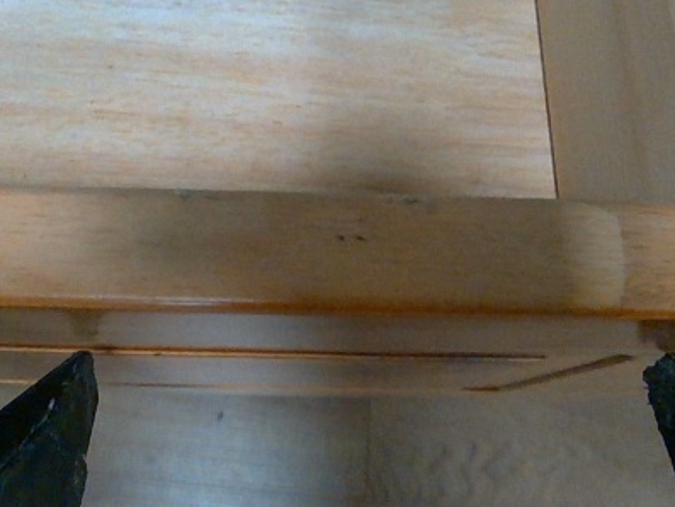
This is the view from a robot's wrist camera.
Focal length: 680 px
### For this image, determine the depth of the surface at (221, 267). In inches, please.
3.1 in

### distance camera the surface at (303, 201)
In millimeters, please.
81 mm

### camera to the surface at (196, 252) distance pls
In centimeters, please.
7.9 cm

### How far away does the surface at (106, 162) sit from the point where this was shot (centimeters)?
18.5 cm

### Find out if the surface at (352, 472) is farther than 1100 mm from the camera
no

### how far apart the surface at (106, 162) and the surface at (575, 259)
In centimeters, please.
13.9 cm

